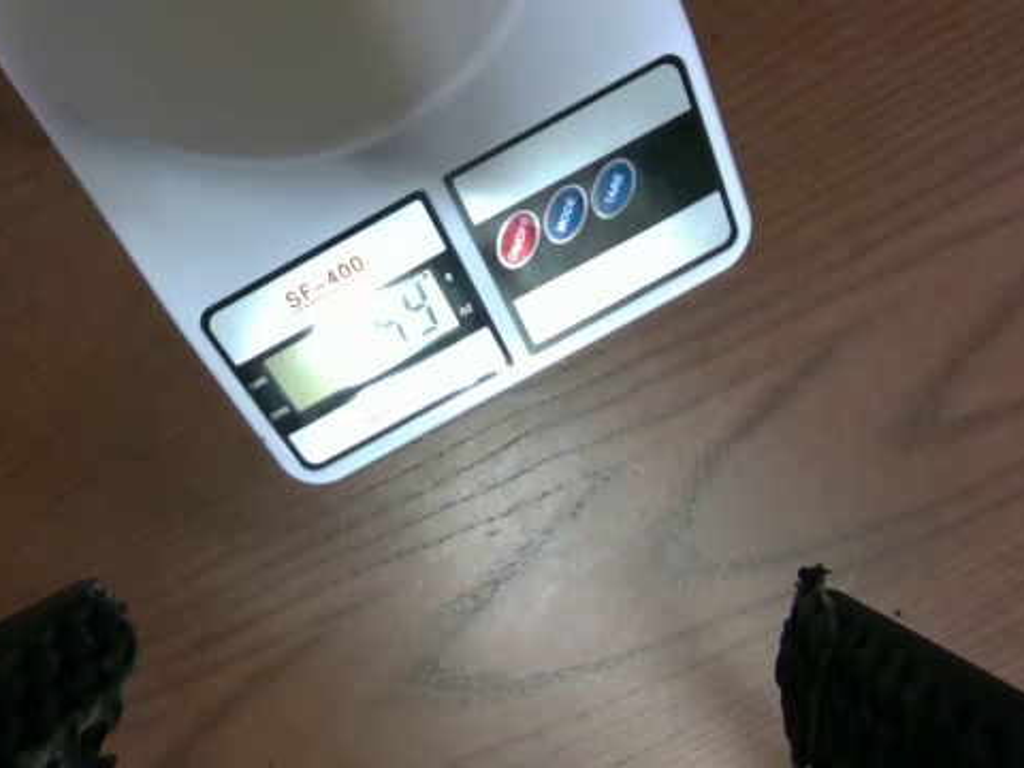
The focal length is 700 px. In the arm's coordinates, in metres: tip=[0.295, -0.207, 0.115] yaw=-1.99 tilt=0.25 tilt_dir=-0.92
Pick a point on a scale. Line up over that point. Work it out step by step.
Scale: at (387, 269)
Going straight down, the gripper lands at: (412, 413)
Error right in the image: about -0.006 m
Error up in the image: about 0.041 m
Image right, in the arm's axes = (cos(yaw), sin(yaw)) = (cos(-1.99), sin(-1.99)) = (-0.407, -0.913)
Image up, in the arm's axes = (-sin(yaw), cos(yaw)) = (0.913, -0.407)
Move = error right * image right + error up * image up = -0.006 * (-0.407, -0.913) + 0.041 * (0.913, -0.407) = (0.040, -0.011) m
Goal = tip + move = (0.295, -0.207) + (0.040, -0.011) = (0.335, -0.218) m
Distance to move = sqrt(0.040^2 + (-0.011)^2) = 0.041 m
Already lined up (within 0.02 m)? 0.041 >= 0.02, so no
